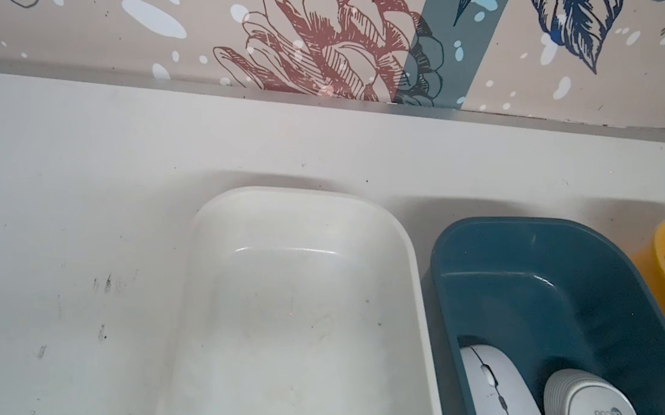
Query: Okay, point (457, 36) versus point (148, 284): which one's closer to the camera?
Result: point (148, 284)
Query: Okay, point (305, 100) versus point (266, 144): which one's closer to the camera?
Result: point (266, 144)
Query: Okay, point (177, 84) versus point (543, 265): which one's closer to the camera?
Result: point (543, 265)
Query: Measure the straight-line distance from point (8, 386) to point (457, 36). (in cm) Leave out the unit.
Result: 50.4
Query: Point (8, 386) is how far from the camera? (in cm) Leave out the unit.
Result: 24.9
Query: distance point (305, 100) and point (266, 144)
(in cm) Leave out the unit.
Result: 10.3
